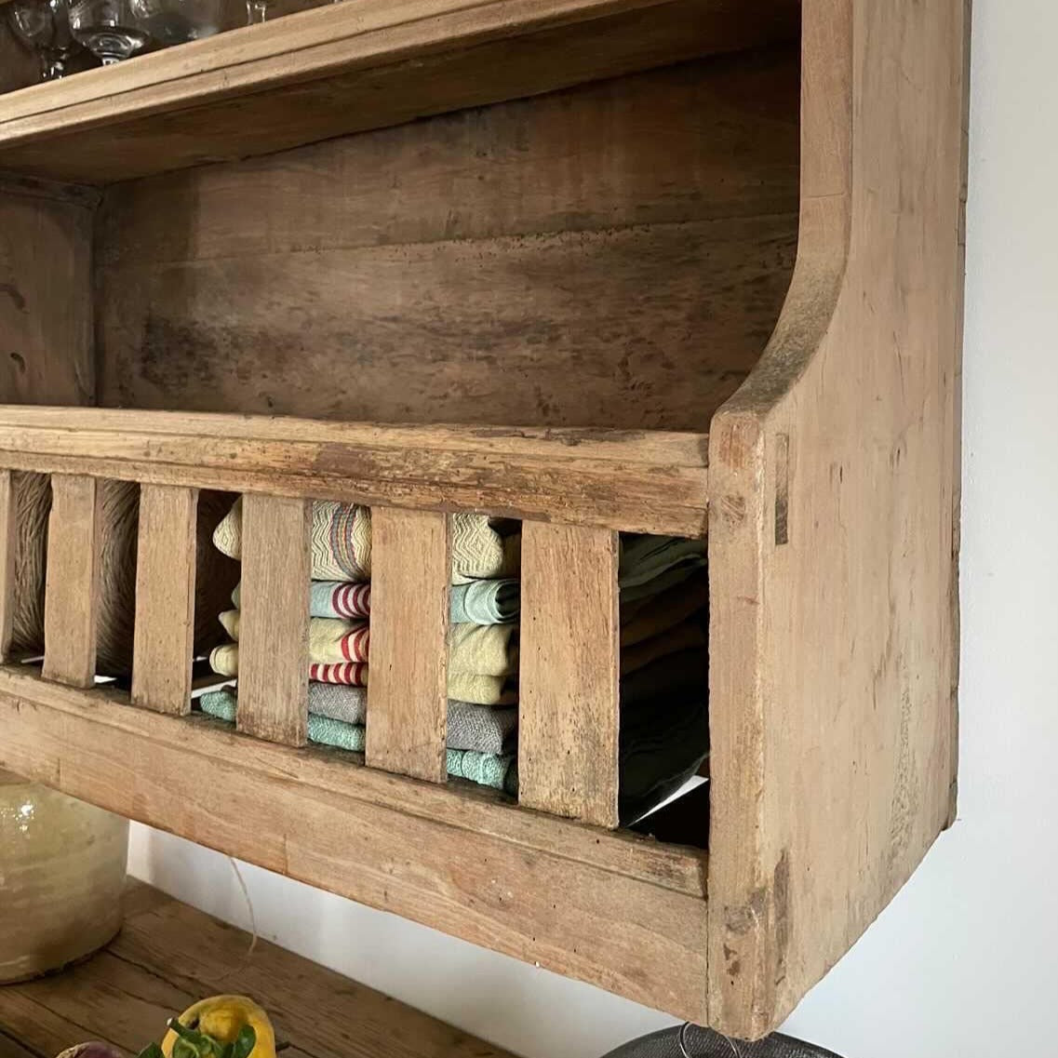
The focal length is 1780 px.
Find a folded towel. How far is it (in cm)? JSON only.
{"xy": [356, 740], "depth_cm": 124.7}
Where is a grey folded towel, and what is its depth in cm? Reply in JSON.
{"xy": [460, 724], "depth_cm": 120.0}
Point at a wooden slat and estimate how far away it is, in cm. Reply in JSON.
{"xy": [569, 672], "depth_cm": 110.9}
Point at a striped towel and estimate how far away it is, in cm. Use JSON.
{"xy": [356, 542], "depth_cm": 123.7}
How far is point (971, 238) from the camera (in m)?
1.353
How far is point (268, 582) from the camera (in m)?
1.245
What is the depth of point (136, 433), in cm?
132.5
